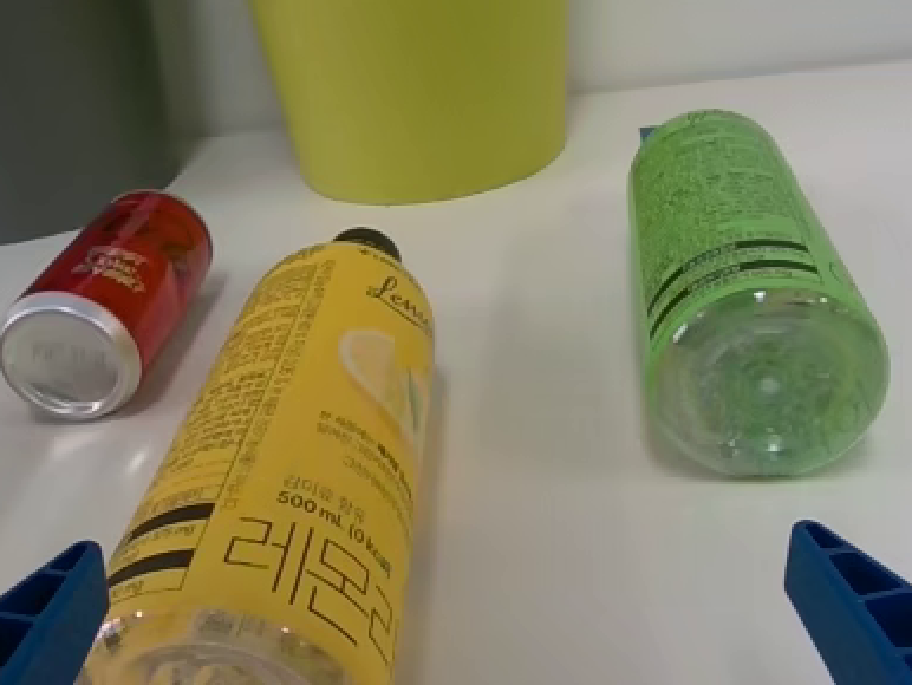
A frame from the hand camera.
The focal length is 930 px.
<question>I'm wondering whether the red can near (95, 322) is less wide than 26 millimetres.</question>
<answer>No.</answer>
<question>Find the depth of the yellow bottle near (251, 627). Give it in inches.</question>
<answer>6.5</answer>
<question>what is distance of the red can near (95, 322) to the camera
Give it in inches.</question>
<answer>12.7</answer>
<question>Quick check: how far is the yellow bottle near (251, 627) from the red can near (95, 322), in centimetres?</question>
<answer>18.6</answer>
